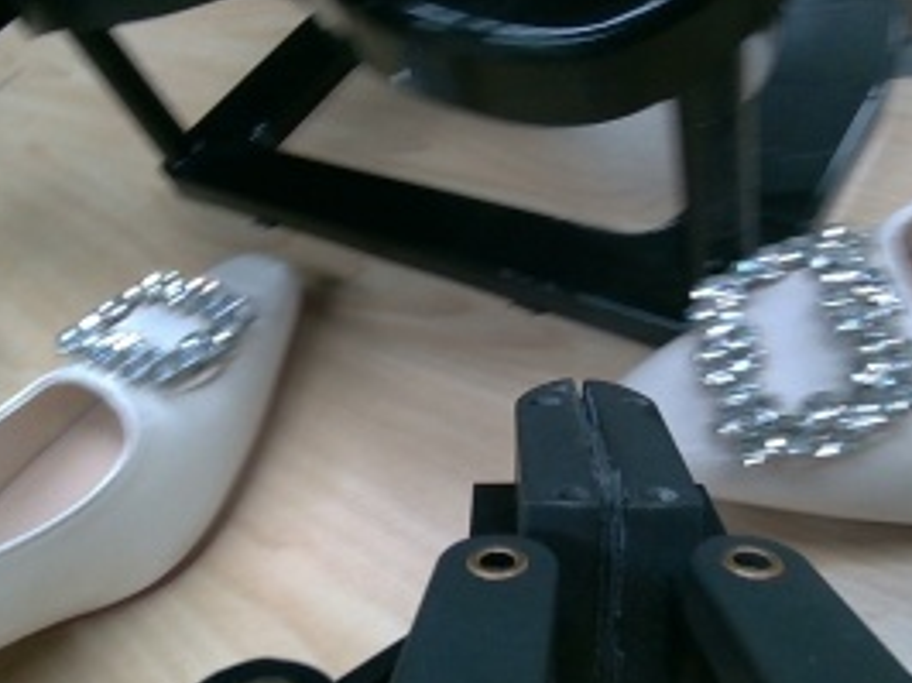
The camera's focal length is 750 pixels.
Tapping the jewelled buckle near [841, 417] on its left edge sends it which way, away from the centre or toward the centre of the image?
A) away from the centre
B) toward the centre
-> A)
Suppose the jewelled buckle gets bumped leftward in the photo. Does that move it toward the centre?
A) yes
B) no
-> A)
